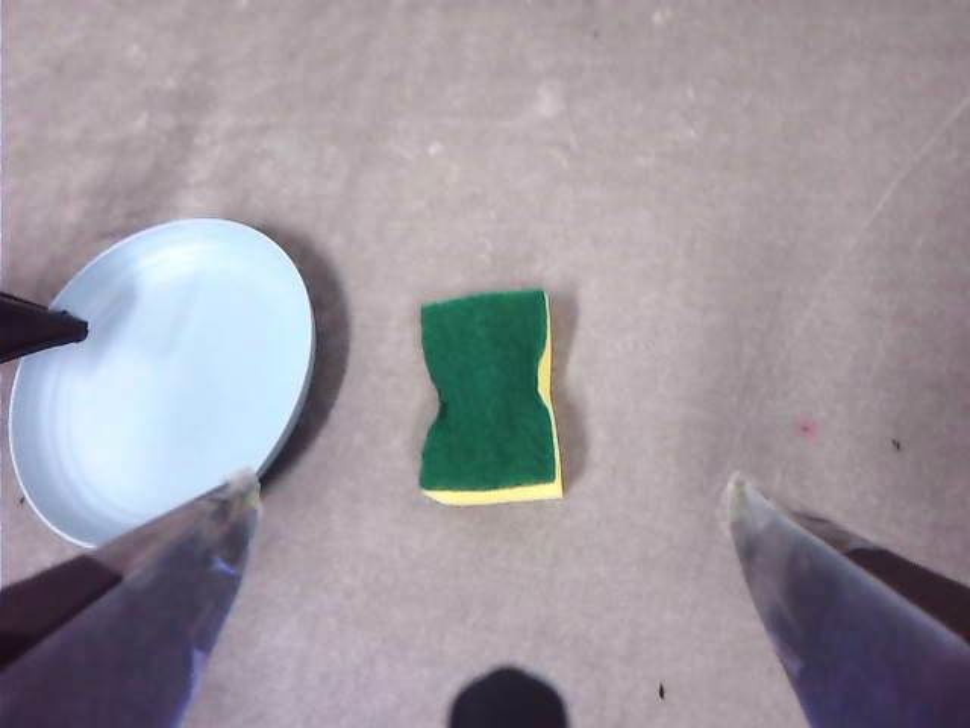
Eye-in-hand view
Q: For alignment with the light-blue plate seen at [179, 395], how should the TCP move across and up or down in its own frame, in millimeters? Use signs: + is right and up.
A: [-190, -95]
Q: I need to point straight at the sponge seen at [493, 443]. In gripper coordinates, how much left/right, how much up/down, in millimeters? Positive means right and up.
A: [-1, -79]
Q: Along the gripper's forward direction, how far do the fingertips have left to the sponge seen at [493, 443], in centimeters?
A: 17
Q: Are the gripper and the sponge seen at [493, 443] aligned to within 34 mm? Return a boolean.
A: false
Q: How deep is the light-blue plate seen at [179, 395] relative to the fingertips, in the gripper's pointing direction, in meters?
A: 0.26
